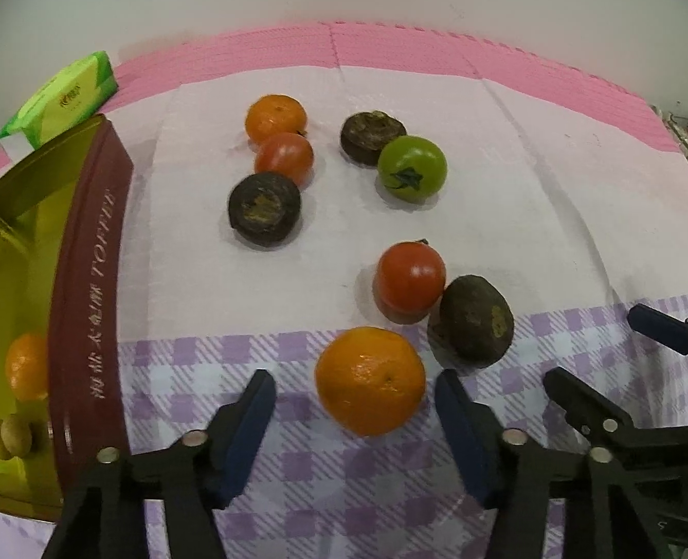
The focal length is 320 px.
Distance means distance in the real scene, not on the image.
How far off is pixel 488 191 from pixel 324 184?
104 millimetres

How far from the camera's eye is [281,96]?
0.575 ft

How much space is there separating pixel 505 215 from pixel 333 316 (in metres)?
0.123

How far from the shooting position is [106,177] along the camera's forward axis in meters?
0.145

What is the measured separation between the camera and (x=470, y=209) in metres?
0.175

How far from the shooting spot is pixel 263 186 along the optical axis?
14.2cm

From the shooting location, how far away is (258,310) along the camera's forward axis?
5.58 inches

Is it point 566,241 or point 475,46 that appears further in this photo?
point 475,46

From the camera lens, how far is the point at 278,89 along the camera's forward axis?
226 mm

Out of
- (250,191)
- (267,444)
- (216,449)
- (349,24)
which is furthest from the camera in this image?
(349,24)

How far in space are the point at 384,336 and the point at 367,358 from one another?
0.43 inches

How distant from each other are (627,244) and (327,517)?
27.3 centimetres

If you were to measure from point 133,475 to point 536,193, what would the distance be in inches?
10.03

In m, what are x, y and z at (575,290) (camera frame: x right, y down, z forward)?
(0.138, 0.005, 0.154)

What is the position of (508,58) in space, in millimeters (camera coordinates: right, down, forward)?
(211, -295, 300)

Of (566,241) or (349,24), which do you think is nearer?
(566,241)

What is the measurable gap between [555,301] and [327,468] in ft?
0.482

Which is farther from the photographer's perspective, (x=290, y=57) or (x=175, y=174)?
(x=290, y=57)

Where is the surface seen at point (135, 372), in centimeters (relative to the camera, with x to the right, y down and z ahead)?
(-10.1, 4.3, 12.5)

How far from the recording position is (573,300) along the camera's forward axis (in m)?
0.151

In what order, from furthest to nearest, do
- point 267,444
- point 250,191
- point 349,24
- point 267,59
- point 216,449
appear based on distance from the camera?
point 349,24
point 267,59
point 250,191
point 267,444
point 216,449

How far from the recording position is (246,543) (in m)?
0.094

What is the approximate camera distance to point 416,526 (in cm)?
10.1
